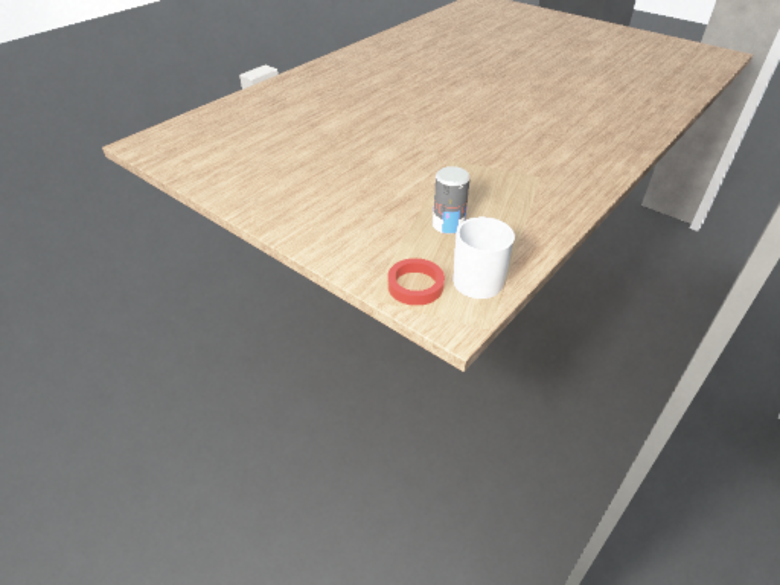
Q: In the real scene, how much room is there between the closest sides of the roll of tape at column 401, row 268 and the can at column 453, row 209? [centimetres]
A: 12
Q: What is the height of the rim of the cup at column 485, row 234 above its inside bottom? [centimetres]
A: 10
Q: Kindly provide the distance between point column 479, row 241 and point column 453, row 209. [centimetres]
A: 10
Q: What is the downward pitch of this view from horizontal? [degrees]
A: 43
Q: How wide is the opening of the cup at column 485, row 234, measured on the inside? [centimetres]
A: 9
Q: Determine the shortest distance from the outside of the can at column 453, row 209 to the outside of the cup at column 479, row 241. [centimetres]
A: 10
